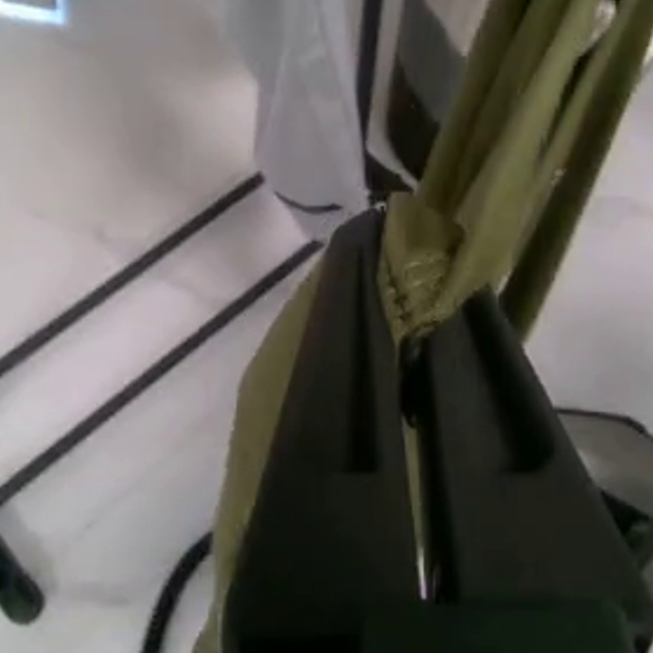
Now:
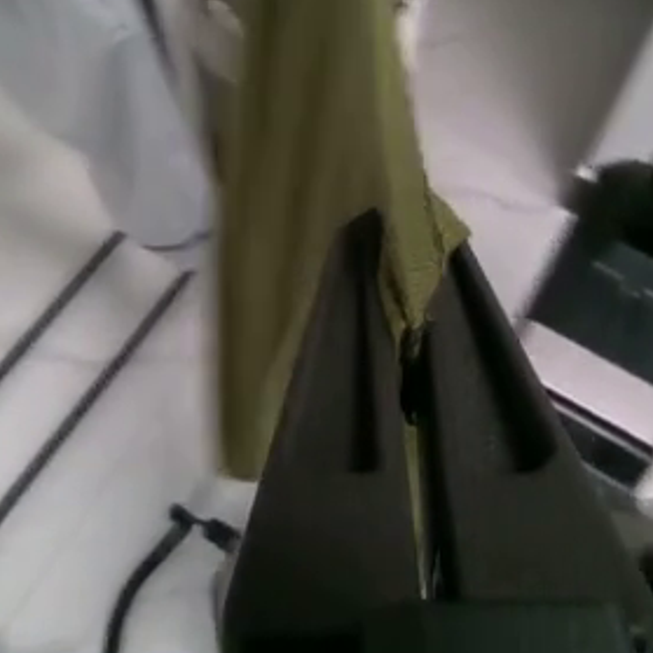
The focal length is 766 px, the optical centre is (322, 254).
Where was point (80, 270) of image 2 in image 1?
[216, 202]
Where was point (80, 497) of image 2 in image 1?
[168, 438]
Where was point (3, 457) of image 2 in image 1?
[98, 373]
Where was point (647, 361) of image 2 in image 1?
out of view
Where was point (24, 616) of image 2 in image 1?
[80, 549]
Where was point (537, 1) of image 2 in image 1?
out of view
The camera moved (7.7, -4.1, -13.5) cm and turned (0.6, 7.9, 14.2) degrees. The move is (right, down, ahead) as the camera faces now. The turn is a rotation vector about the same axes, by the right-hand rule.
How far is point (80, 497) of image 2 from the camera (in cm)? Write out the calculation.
In image 1: (168, 438)
Lens distortion: small
Without the rotation = (168, 438) rotated by (-0.6, -7.9, -14.2) degrees = (108, 500)
Shift in x = 108 − 80 = 28 px
Pixels from centre = 108 − 322 = -214 px
Depth = (focal length × move right − pixels from centre × move ahead) ÷ shift = (766 × 7.7 − (-214) × (-13.5)) ÷ 28 = (5898.2 − 2889) ÷ 28 = 3009.2 ÷ 28 = 107.5 cm
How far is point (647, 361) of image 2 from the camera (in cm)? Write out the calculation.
In image 1: out of view, so can't triangulate
Depth by eye ≈ 64.4 cm
